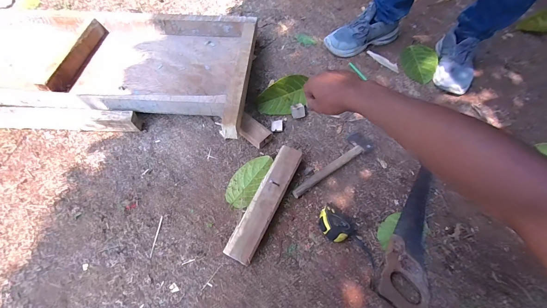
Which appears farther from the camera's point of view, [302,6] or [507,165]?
[302,6]

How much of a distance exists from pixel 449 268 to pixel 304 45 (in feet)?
2.594

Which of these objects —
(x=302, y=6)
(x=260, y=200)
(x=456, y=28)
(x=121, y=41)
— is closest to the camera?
(x=260, y=200)

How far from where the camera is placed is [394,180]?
2.287ft

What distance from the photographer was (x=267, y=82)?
0.865 metres

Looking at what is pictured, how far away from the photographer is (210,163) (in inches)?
27.97

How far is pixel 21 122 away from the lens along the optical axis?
75.2cm

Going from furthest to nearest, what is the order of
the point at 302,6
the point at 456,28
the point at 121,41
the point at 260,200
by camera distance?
the point at 302,6 > the point at 121,41 > the point at 456,28 > the point at 260,200

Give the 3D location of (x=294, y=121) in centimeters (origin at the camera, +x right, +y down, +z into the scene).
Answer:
(6.3, -9.6, 78.6)

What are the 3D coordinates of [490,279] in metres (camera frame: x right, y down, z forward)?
(0.473, 0.274, 0.571)

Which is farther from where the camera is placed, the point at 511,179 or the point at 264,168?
the point at 264,168

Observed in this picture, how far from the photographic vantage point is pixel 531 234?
213mm

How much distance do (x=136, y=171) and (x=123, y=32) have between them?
570mm

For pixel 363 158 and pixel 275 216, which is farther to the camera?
pixel 363 158

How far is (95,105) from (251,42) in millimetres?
487

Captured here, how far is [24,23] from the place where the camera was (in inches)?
36.88

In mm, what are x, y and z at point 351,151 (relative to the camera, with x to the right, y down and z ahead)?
(216, -7, 727)

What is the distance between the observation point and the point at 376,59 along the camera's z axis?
91.1 centimetres

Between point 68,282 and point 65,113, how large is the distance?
462 millimetres

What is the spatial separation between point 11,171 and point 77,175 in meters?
0.178

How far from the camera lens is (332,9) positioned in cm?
105.6

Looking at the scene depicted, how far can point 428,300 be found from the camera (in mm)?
546

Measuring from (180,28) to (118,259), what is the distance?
0.758m
